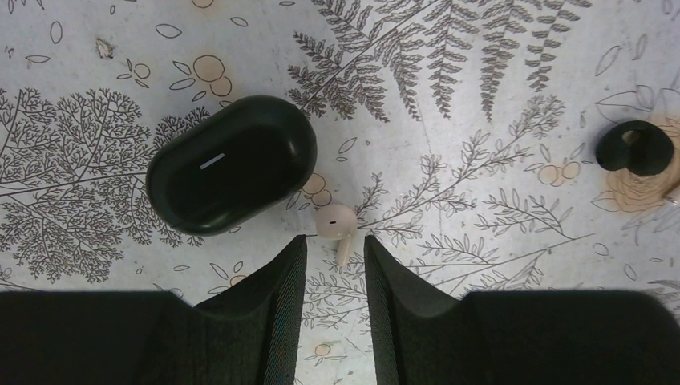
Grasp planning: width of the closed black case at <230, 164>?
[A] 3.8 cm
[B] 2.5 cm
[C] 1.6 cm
A

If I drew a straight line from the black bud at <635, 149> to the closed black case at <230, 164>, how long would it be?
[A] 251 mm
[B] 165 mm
B

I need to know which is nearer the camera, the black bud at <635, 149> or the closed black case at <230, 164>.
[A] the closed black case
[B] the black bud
A

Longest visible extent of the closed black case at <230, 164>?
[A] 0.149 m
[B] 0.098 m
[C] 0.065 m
C

